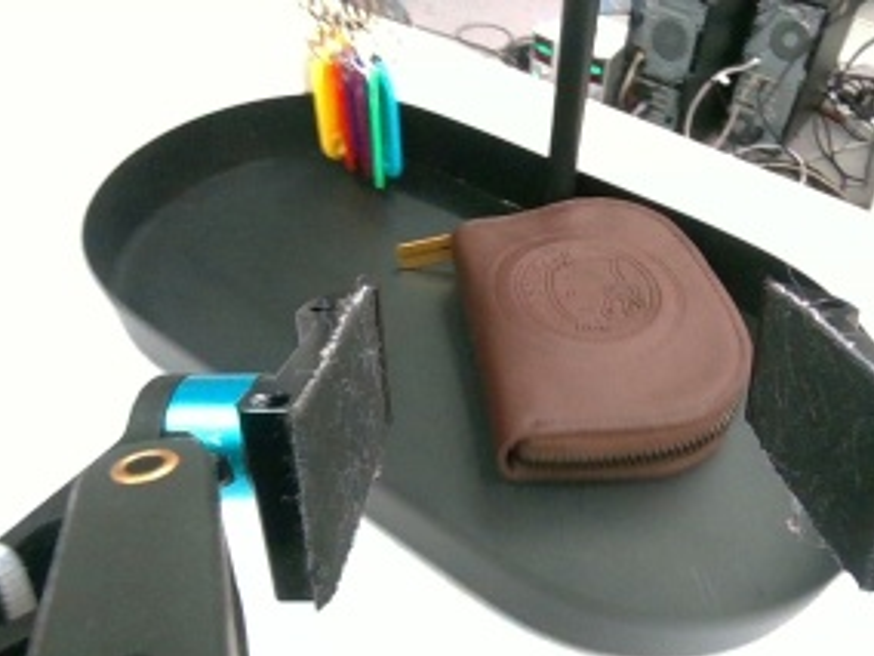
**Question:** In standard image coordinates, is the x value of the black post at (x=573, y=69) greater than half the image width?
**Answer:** yes

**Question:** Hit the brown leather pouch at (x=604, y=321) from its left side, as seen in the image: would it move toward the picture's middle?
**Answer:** no

